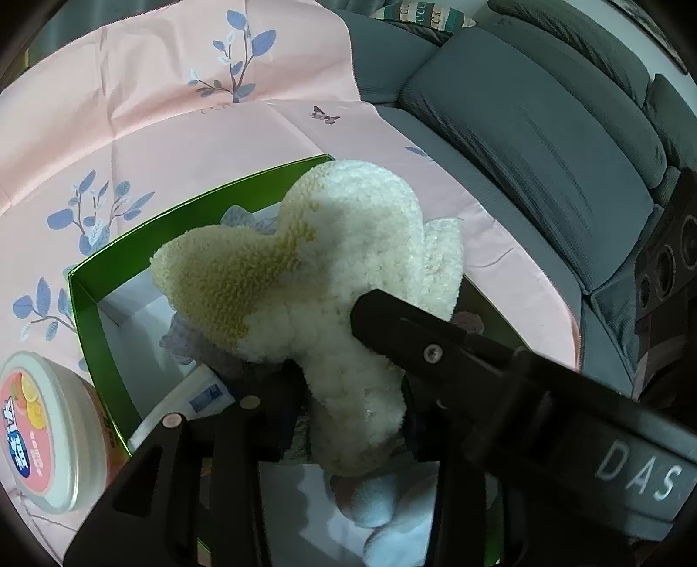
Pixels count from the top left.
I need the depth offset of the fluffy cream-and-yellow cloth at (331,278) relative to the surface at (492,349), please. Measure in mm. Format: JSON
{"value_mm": 31}
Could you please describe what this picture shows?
A black gripper holds a fluffy cream-and-yellow cloth above a green-edged box on a pink, leaf-patterned covering, with a round tub to the left and a grey sofa behind.
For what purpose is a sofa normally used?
A sofa is normally used for sitting or reclining.
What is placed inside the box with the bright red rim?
The rim of the box is green rather than red, and the box holds several soft-looking items and a small white packet.
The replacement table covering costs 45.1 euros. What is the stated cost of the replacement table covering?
The replacement table covering costs 45.1 euros.
